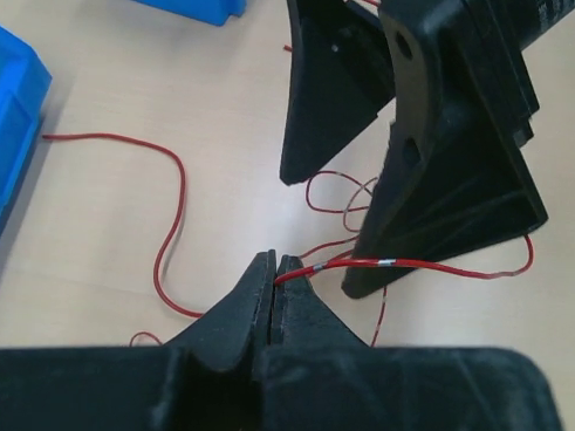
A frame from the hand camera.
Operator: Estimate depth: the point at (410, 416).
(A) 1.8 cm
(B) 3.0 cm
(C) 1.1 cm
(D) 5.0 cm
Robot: B
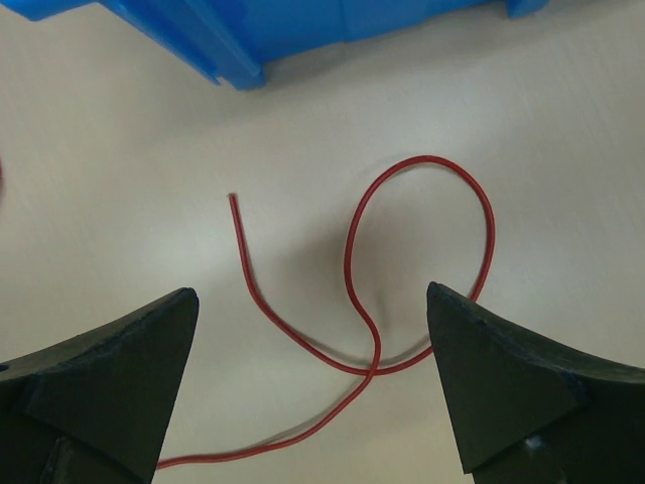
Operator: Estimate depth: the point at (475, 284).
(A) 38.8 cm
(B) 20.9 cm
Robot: B
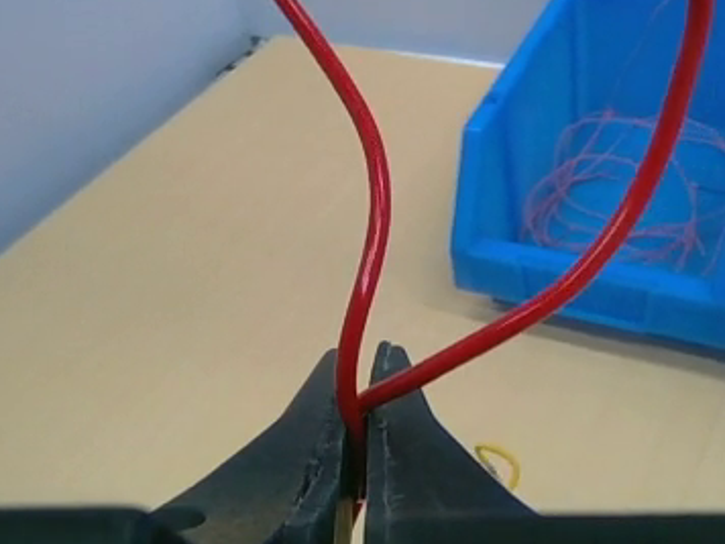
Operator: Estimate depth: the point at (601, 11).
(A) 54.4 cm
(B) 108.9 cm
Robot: A
